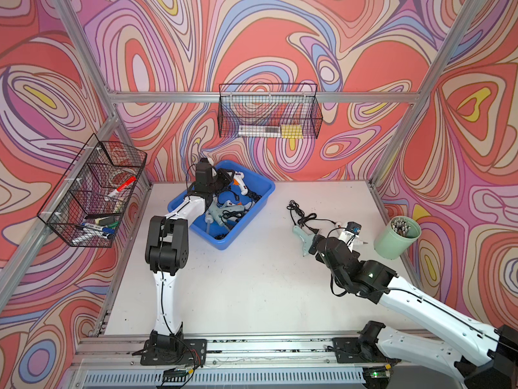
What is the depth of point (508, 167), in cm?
61.5
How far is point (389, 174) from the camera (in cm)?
114.3
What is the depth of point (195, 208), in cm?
71.8
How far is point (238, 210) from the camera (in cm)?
105.3
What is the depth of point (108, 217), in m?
0.74
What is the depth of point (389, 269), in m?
0.53
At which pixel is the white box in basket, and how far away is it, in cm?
(264, 131), 84.9 cm
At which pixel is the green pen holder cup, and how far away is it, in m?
(399, 234), 0.847 m
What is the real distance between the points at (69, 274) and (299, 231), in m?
0.83
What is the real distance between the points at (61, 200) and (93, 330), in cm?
48.7
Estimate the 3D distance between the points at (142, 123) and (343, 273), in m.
0.96
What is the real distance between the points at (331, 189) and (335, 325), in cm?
67.3
